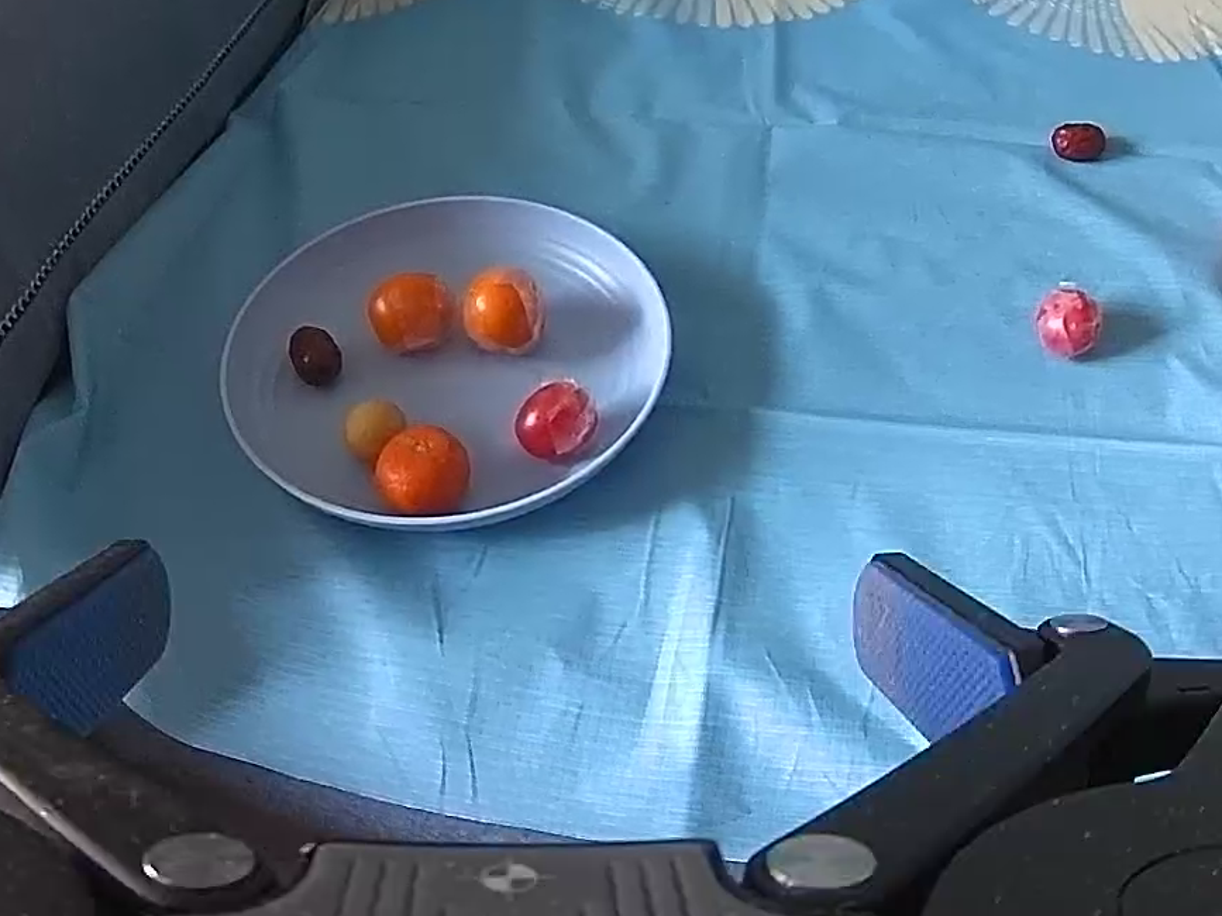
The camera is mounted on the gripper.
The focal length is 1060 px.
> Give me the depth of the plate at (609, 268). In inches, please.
19.3
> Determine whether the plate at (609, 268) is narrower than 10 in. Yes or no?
yes
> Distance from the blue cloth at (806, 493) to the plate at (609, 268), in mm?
144
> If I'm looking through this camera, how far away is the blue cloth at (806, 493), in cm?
40.7
